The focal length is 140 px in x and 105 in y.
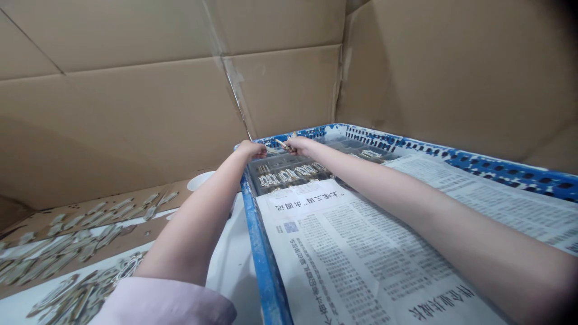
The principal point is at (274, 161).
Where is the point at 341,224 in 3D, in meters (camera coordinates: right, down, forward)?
(0.097, 0.120, 0.206)

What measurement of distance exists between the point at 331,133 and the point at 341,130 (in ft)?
0.120

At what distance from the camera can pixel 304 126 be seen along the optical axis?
553mm

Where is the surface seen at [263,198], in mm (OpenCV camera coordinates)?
(-18, 88, 256)

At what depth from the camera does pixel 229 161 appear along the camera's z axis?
0.261 metres

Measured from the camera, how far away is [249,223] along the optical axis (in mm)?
190

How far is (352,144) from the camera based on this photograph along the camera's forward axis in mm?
496

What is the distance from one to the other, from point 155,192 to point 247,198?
47.5 centimetres

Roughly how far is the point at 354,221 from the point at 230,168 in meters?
0.221

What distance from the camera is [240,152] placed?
0.285 metres

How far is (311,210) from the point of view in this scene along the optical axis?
0.232 metres

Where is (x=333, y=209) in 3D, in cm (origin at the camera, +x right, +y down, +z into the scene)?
(9.6, 10.2, 23.1)

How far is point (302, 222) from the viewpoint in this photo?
21.3cm

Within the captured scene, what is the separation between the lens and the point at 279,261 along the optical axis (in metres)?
0.157

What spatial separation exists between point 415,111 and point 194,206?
1.606 ft

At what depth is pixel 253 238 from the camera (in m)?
0.168
